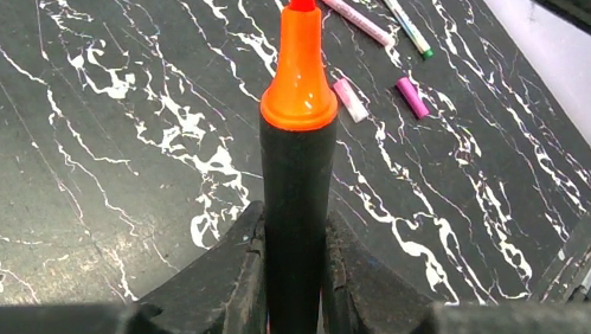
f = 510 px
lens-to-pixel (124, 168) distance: 32 cm
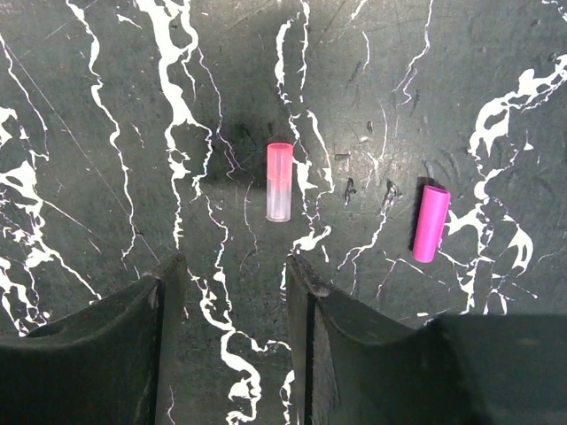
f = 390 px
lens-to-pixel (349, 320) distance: 8 cm
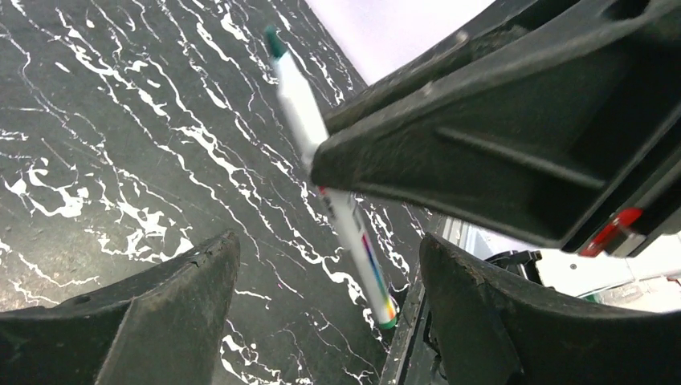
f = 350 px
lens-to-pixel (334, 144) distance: 9 cm
